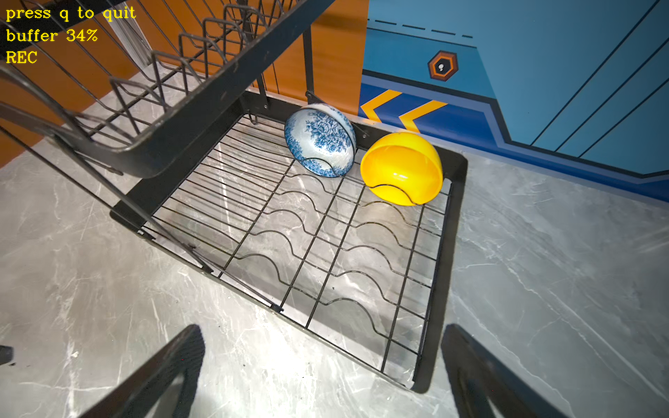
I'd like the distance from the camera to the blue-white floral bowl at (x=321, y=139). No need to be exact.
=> 0.40 metres
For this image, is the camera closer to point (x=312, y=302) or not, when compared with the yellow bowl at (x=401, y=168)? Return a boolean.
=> True
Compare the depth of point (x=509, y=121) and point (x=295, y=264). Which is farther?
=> Point (x=509, y=121)
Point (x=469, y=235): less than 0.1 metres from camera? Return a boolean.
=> False
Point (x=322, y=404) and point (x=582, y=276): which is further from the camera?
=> Point (x=582, y=276)
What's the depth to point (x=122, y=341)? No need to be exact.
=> 0.29 metres
